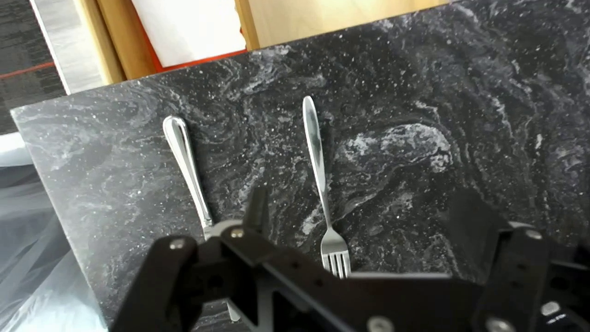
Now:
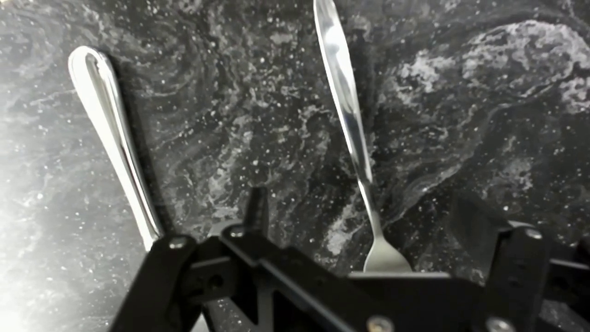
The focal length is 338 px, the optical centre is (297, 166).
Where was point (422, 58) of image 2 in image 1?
[360, 137]
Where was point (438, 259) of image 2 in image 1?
[361, 240]
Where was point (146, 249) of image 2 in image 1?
[202, 225]
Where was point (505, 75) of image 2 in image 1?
[402, 150]
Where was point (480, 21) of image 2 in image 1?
[391, 121]
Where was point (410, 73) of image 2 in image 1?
[353, 144]
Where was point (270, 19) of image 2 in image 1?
[278, 108]
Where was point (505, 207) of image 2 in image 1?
[397, 216]
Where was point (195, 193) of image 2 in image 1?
[230, 197]
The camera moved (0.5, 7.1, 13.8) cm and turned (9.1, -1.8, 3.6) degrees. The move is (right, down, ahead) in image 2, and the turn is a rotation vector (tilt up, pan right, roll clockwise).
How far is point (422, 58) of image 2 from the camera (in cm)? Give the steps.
Same point in image 1: (360, 137)
Lens distortion: small
With the camera's turn undone = (360, 137) rotated by (-9.1, 1.8, -3.6) degrees = (371, 186)
Disparity in y = 186 - 58 = 128 px
Pixels from centre = 186 - 166 = 20 px
Depth = (focal length × move down - pixels from centre × move ahead) / disparity = (338 × 7.1 - 20 × 13.8) / 128 = (2399.8 - 276) / 128 = 2123.8 / 128 = 16.6 cm
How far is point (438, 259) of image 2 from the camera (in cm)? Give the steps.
Same point in image 1: (361, 240)
Lens distortion: small
With the camera's turn undone = (361, 240) rotated by (-9.1, 1.8, -3.6) degrees = (382, 295)
Disparity in x = 382 - 438 = -56 px
Pixels from centre = 382 - 297 = 85 px
Depth = (focal length × move right - pixels from centre × move ahead) / disparity = (338 × 0.5 - 85 × 13.8) / (-56) = (169 - 1173) / (-56) = -1004 / (-56) = 17.9 cm
